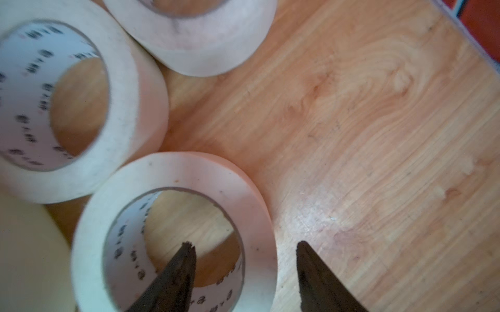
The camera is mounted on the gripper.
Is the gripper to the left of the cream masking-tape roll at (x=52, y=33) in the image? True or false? False.
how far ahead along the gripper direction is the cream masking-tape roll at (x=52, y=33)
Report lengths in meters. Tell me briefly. 0.067m along the approach axis.
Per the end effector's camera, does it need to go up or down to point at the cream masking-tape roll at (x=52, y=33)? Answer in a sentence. Camera frame says up.
